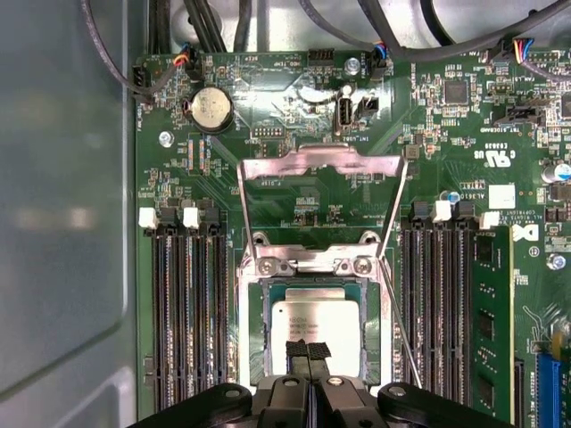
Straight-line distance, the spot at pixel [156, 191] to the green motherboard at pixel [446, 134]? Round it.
15 centimeters
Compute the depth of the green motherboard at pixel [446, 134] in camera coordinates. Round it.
18 centimeters
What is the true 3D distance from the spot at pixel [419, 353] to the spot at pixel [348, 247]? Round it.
6 centimeters
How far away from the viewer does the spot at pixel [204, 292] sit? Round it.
18 centimeters
